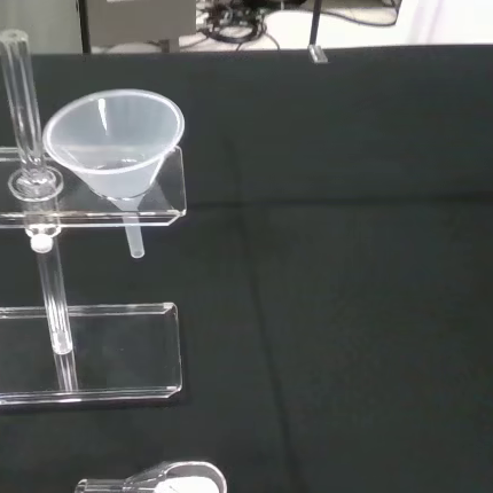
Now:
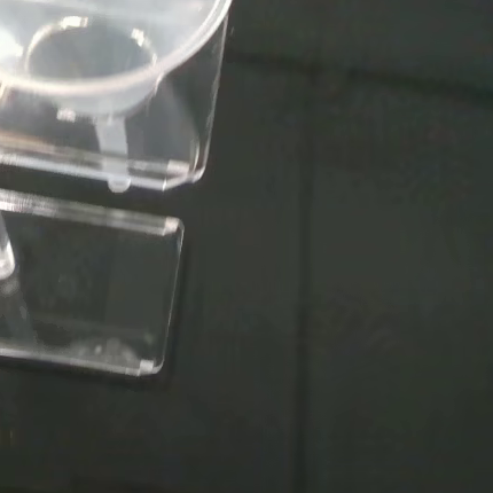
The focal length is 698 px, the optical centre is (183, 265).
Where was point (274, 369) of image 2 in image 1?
[256, 377]
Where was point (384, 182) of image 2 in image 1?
[300, 260]
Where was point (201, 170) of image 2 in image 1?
[184, 209]
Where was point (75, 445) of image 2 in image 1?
[135, 443]
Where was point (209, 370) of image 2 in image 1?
[213, 385]
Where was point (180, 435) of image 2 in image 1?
[203, 425]
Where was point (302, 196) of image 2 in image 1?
[249, 276]
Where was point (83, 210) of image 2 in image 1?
[108, 309]
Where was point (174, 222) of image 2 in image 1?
[170, 304]
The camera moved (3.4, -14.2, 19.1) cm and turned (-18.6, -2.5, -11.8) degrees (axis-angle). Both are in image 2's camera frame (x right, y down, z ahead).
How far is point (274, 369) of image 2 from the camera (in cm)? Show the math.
Same point in image 1: (256, 377)
Lens distortion: small
With the camera's turn undone = (256, 377) rotated by (18.6, 2.5, 11.8) degrees = (286, 166)
Shift in y = 166 − 369 = -203 px
Pixels from centre = 166 − 265 = -99 px
Depth = (focal length × move down − pixels from centre × move ahead) ÷ shift = (698 × (-14.2) − (-99) × 19.1) ÷ (-203) = (-9911.6 − (-1890.9)) ÷ (-203) = -8020.7 ÷ (-203) = 39.5 cm
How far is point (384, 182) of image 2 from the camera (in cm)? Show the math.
Same point in image 1: (300, 260)
Lens distortion: small
With the camera's turn undone = (300, 260) rotated by (18.6, 2.5, 11.8) degrees = (361, 55)
Shift in y = 55 − 182 = -127 px
Pixels from centre = 55 − 265 = -210 px
Depth = (focal length × move down − pixels from centre × move ahead) ÷ shift = (698 × (-14.2) − (-210) × 19.1) ÷ (-127) = (-9911.6 − (-4011)) ÷ (-127) = -5900.6 ÷ (-127) = 46.5 cm
